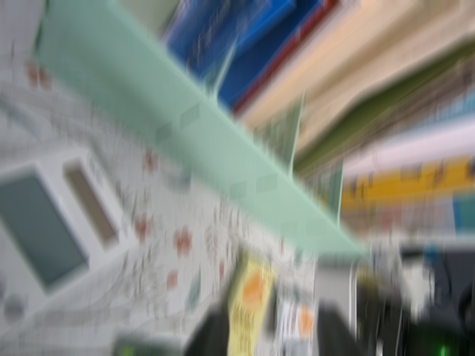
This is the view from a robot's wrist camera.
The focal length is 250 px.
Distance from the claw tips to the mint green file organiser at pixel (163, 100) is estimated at 0.134 meters.
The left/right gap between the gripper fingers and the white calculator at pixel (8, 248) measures 0.134 meters left.
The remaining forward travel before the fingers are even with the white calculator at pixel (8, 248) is 0.038 meters.
